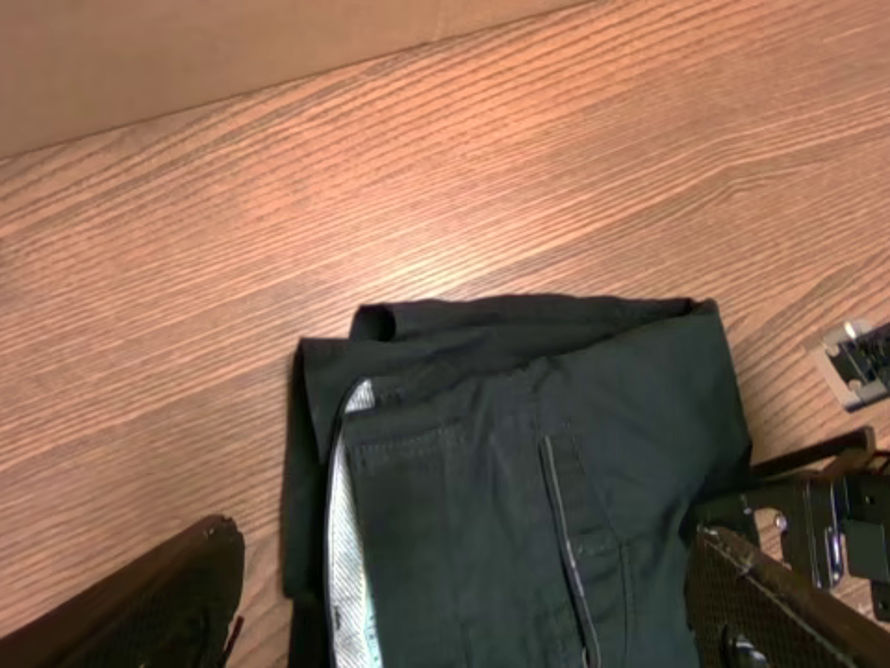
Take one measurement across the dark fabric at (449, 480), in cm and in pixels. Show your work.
Real span ≈ 28.0 cm
Endpoints: (285, 482), (740, 479)
Apparent span = √((740 - 285)² + (482 - 479)²) = 455 px
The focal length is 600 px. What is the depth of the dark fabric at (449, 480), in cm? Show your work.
Depth = focal length × real span / apparent span = 600 × 28.0 / 455 = 36.9 cm
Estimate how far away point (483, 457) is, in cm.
34.4
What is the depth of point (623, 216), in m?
0.415
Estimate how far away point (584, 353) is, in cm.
37.0
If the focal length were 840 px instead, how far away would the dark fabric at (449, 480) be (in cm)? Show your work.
Depth = focal length × real span / apparent span = 840 × 28.0 / 455 = 51.7 cm
